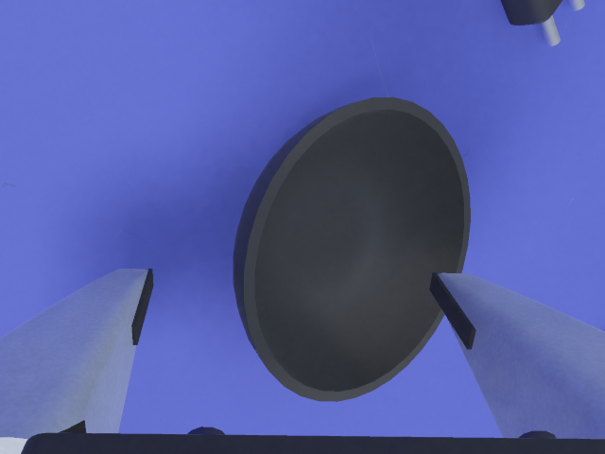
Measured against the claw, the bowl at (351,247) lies right.
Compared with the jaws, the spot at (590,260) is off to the right.
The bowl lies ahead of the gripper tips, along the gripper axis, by 1.6 inches.
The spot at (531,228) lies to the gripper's right.
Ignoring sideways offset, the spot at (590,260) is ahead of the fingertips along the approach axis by 5.1 inches.
